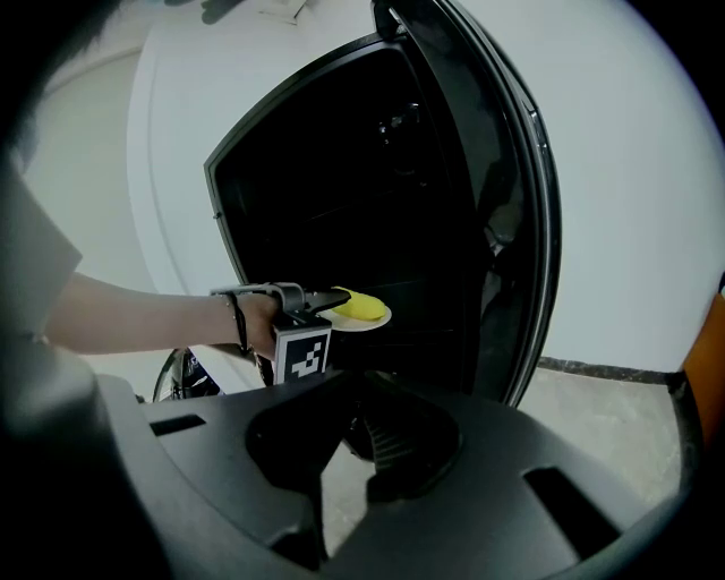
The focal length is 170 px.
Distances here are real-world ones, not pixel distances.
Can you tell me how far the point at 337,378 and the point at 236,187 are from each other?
0.36 metres

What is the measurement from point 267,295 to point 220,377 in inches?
28.02

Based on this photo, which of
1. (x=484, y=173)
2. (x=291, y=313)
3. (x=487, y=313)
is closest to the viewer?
(x=484, y=173)

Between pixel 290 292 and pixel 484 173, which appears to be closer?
pixel 484 173

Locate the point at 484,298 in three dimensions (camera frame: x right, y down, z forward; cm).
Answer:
(10.5, 0.9, 13.1)

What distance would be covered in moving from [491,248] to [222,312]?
0.23 metres

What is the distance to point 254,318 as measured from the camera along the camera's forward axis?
14.8 centimetres

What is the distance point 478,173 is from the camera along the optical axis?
0.09m

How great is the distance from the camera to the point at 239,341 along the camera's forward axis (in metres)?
0.14

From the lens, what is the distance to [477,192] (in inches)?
3.93

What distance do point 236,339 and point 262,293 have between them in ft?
0.18

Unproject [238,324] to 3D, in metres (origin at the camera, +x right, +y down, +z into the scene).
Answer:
(-0.118, 0.035, 0.140)

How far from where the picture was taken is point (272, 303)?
6.46 inches

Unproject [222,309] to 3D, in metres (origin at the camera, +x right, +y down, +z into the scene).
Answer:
(-0.132, 0.021, 0.134)

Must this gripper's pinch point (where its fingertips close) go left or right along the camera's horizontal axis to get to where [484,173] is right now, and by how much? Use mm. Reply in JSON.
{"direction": "right", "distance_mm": 89}

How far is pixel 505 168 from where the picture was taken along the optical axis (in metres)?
0.08

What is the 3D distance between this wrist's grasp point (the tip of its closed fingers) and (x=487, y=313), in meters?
0.12

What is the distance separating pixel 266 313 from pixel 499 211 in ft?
0.70

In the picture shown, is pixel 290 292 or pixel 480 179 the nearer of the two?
pixel 480 179

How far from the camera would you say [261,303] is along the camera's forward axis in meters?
0.16

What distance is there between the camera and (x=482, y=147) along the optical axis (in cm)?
8.0

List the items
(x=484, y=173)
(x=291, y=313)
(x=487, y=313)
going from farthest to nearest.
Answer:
1. (x=291, y=313)
2. (x=487, y=313)
3. (x=484, y=173)

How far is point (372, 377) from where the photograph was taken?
94 millimetres

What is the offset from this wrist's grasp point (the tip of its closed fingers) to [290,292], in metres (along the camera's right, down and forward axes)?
(-0.071, -0.047, 0.070)

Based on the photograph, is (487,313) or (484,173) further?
(487,313)
